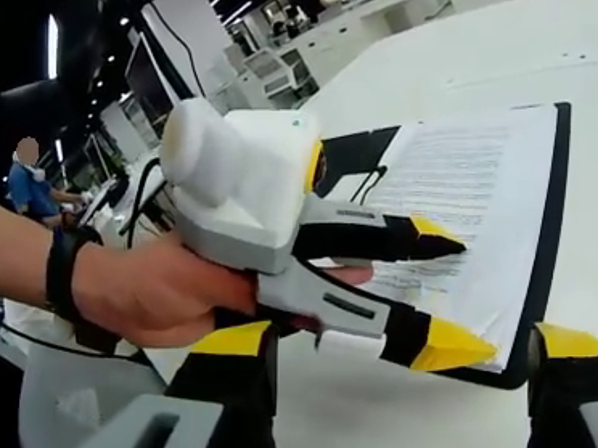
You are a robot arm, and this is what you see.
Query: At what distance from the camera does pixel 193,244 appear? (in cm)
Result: 16.5 cm
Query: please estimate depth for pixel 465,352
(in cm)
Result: 15.3 cm
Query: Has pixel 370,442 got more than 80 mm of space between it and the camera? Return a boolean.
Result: true
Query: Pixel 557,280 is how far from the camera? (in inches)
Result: 6.9 in
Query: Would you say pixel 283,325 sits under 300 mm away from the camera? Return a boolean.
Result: true
